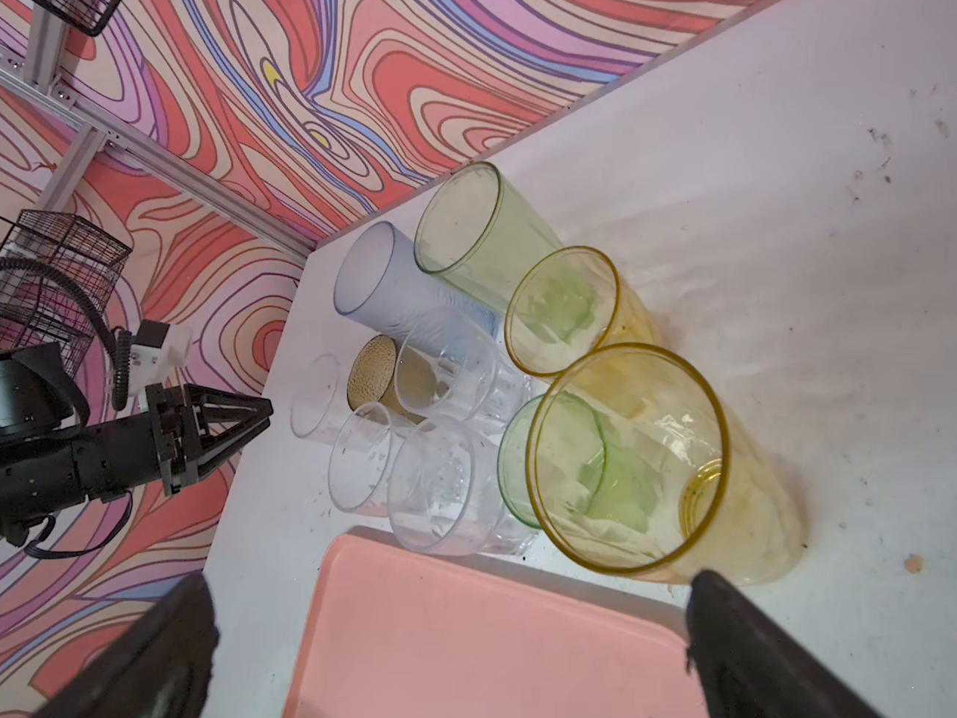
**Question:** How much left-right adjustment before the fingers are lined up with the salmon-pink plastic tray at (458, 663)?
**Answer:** 1.5 centimeters to the right.

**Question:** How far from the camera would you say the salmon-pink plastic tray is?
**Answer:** Approx. 36.1 centimeters.

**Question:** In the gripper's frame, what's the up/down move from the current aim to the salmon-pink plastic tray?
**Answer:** 28.6 centimeters down.

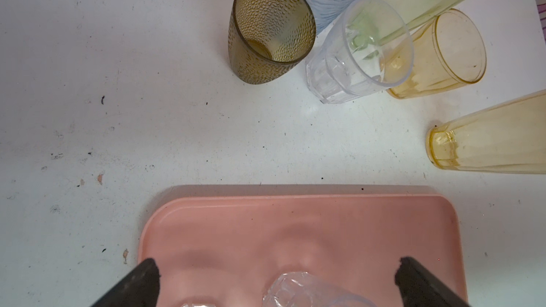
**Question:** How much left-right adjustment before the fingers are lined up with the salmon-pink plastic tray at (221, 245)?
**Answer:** 5.1 centimeters to the left.

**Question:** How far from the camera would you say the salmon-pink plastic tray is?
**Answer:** Approx. 23.0 centimeters.

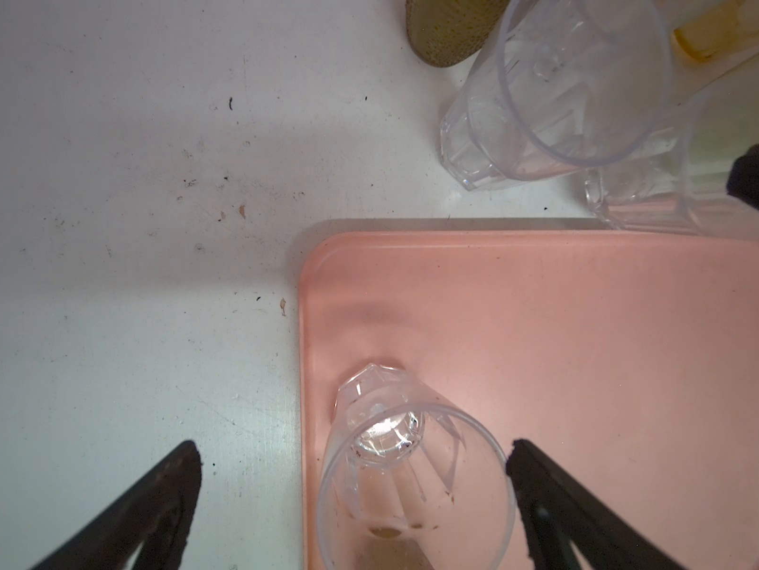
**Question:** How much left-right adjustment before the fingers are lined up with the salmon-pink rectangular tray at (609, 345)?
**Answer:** 19.3 centimeters to the right.

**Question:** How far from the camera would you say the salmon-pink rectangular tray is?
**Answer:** Approx. 23.9 centimeters.

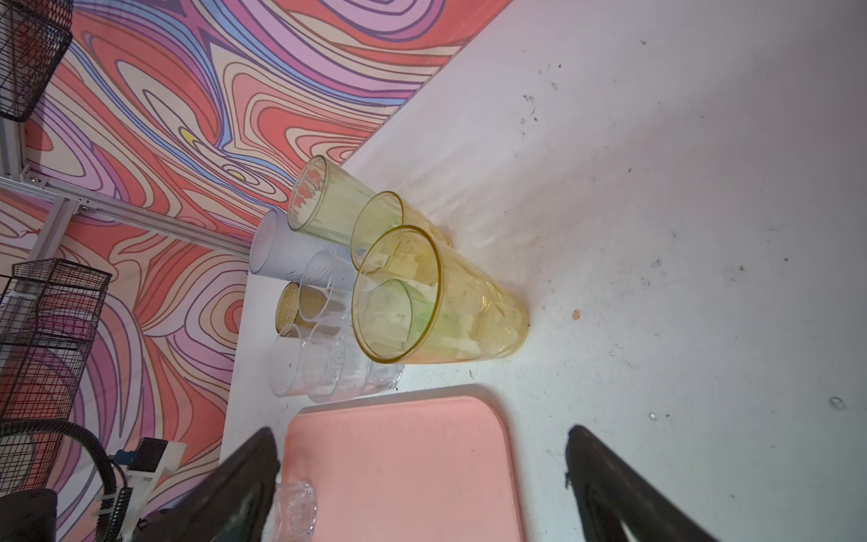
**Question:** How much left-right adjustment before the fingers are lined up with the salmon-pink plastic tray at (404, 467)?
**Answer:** 0.9 centimeters to the left.

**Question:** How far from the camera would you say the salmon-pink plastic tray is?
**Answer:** Approx. 31.9 centimeters.

